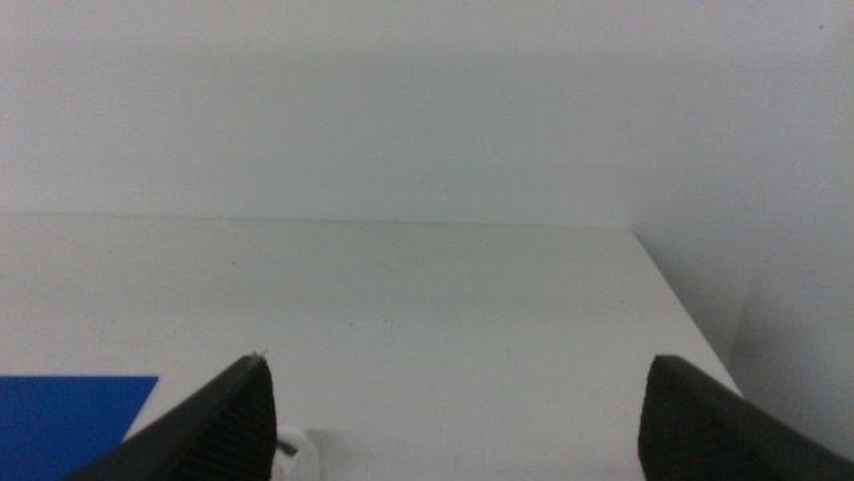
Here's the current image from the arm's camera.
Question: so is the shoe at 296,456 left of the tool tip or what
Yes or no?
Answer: yes

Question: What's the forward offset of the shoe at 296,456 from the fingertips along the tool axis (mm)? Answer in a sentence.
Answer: Moving straight along its axis, the tool tip reaches the level of the shoe at 296,456 after 174mm.

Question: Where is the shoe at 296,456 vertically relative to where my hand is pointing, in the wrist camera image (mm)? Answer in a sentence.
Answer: For the arm to point straight at the shoe at 296,456, its up/down shift in the gripper's own frame is 159mm down.

